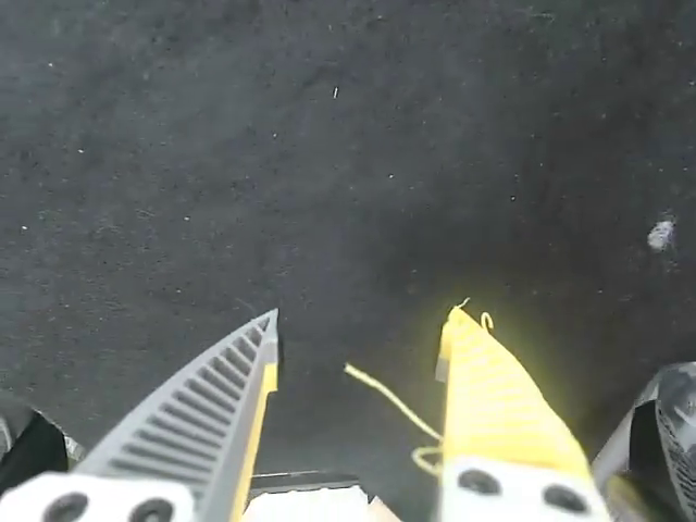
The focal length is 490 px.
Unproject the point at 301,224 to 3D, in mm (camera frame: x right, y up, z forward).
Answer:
(-12, 11, 179)

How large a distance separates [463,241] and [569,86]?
61 millimetres

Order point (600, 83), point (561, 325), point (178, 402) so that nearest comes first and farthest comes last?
1. point (178, 402)
2. point (600, 83)
3. point (561, 325)

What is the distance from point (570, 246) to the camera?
0.600ft

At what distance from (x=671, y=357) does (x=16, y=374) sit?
27.2cm

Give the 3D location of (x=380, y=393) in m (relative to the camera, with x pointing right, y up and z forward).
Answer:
(0.019, -0.060, 0.213)

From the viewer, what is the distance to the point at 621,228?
0.18 meters

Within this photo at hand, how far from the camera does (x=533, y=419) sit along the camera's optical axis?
9.0 cm

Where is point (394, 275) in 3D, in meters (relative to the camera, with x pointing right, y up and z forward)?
(0.023, -0.008, 0.188)

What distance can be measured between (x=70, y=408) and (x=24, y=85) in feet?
0.43

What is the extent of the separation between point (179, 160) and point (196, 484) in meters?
0.12

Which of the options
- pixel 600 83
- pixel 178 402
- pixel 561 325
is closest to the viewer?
pixel 178 402

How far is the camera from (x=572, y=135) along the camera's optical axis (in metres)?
0.16

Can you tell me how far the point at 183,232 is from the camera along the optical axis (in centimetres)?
17.8

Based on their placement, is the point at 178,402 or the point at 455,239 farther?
the point at 455,239

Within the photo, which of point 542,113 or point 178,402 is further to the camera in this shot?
point 542,113

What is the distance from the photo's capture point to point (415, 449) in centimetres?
22.7

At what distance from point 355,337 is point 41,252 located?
12.2 cm

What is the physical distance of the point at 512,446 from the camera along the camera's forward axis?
0.09 m

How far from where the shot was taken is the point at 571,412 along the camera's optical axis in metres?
0.22

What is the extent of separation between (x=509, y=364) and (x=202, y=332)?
0.13m

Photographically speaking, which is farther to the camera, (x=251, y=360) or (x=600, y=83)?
(x=600, y=83)

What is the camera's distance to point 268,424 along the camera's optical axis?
218 millimetres
